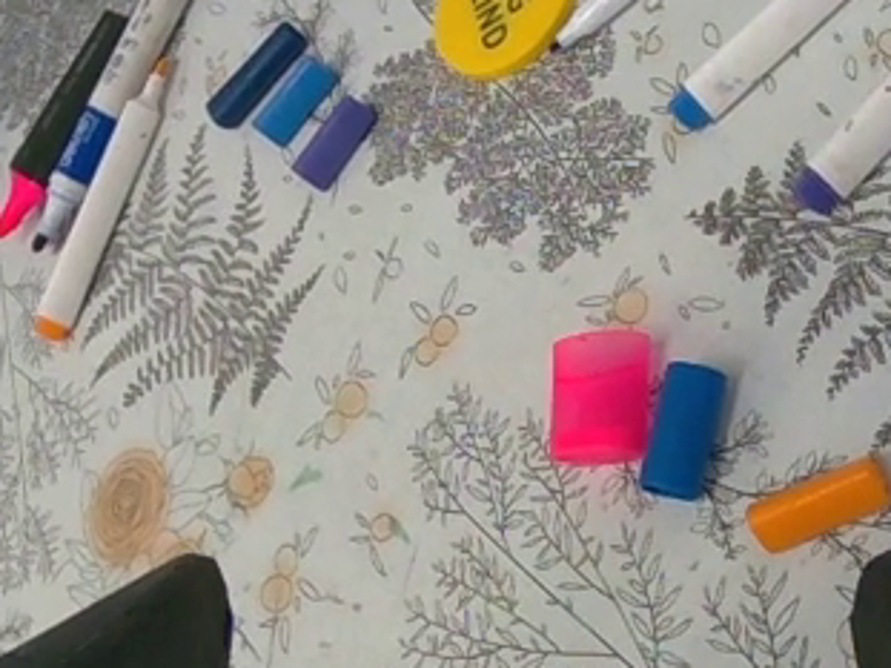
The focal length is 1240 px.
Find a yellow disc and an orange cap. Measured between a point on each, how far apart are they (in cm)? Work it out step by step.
Yellow disc: pixel (502, 10), depth: about 37.1 cm
Orange cap: pixel (840, 497), depth: about 27.0 cm
Difference across the image: about 16.0 cm
Depth difference = 37.1 - 27.0 = 10.1 cm
Total distance = sqrt(difference across the image^2 + depth difference^2) = sqrt(16.0^2 + 10.1^2) = 18.9 cm
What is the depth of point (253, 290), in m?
0.41
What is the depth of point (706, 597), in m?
0.29
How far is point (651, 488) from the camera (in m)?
0.29
